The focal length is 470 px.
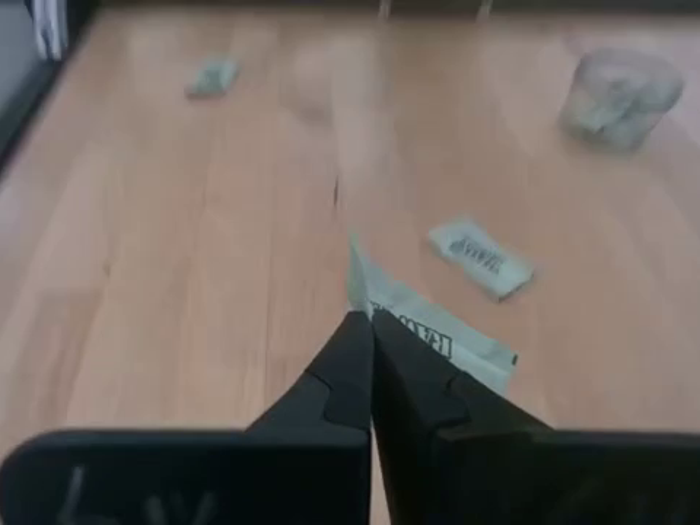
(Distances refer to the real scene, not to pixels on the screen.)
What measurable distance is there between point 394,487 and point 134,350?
0.198 meters

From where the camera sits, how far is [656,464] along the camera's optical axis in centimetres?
3.6

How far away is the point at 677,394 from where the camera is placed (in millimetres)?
250

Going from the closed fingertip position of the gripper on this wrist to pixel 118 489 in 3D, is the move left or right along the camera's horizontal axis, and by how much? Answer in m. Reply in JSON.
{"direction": "left", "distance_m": 0.021}

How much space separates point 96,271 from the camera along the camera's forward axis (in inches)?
10.55

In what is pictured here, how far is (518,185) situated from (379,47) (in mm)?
213

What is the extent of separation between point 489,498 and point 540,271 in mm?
269

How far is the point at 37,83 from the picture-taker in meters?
0.379

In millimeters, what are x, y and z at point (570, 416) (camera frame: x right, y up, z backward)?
(108, -76, -237)

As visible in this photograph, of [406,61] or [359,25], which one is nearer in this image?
[406,61]

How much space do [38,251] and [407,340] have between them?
0.274 meters

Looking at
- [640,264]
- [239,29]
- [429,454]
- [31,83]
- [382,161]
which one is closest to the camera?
[429,454]

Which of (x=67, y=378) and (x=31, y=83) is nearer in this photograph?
(x=67, y=378)

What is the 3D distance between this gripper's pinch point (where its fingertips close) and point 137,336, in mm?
179

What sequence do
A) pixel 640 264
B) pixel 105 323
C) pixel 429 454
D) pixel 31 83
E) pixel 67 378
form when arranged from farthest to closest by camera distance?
pixel 31 83
pixel 640 264
pixel 105 323
pixel 67 378
pixel 429 454

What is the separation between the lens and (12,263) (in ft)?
0.875

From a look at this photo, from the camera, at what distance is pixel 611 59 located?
0.375 meters

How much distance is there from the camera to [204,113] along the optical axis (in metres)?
0.374

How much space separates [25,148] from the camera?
0.332 metres

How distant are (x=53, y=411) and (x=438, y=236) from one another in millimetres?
233

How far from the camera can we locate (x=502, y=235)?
1.023 feet

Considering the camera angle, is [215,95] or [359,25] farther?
[359,25]

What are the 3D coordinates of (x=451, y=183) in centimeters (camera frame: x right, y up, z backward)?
(7.1, 5.6, -34.1)

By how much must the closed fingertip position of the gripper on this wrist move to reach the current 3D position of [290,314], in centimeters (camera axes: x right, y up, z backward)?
(-3.7, -1.0, -15.1)

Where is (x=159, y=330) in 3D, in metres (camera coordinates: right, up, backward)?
(-0.102, -0.036, -0.247)

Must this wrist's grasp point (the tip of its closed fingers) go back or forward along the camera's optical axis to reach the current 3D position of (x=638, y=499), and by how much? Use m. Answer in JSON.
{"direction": "back", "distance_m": 0.073}

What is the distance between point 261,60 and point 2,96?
0.712 feet
